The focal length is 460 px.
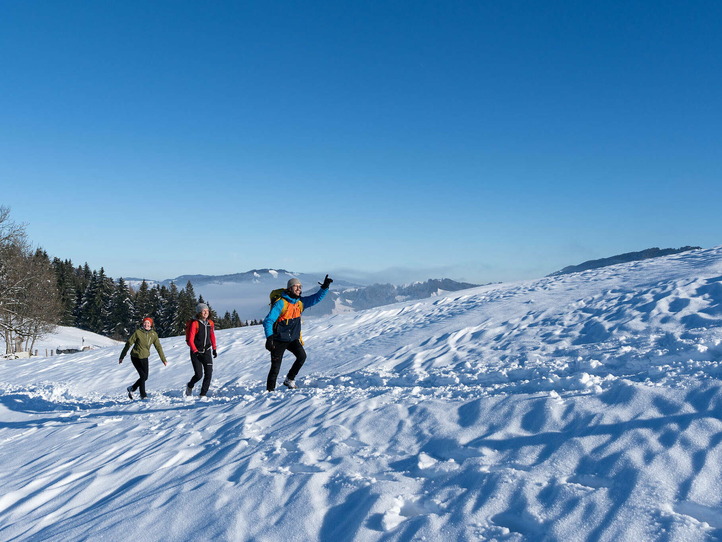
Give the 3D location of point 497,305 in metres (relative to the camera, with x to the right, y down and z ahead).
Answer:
(3.75, 0.95, 12.33)

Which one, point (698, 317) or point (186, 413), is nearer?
point (698, 317)

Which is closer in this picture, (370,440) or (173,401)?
(370,440)

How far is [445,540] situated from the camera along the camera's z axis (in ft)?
9.14

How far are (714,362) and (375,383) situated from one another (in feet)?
14.8

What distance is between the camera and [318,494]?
367 cm

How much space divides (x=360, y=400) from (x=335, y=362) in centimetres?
404

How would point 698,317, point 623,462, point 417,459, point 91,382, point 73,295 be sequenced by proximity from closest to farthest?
point 623,462
point 417,459
point 698,317
point 91,382
point 73,295

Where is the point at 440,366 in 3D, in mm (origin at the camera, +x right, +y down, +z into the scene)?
(1360, 1608, 7685)

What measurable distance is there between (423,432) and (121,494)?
2819 mm

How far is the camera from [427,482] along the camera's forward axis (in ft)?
11.7

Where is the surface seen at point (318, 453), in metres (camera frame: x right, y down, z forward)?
(-0.40, 1.78, 4.57)

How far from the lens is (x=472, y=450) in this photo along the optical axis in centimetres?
395

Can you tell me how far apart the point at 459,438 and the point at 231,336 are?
14.3 metres

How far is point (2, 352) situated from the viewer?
45.9 metres

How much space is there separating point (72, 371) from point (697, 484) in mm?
18239

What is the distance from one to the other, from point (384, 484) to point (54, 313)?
42511 mm

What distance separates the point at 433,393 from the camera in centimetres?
584

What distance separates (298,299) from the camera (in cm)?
763

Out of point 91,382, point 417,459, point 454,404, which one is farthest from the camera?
point 91,382

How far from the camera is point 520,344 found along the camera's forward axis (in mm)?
7715

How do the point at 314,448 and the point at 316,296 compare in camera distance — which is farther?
the point at 316,296

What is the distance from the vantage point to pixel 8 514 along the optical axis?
446 centimetres
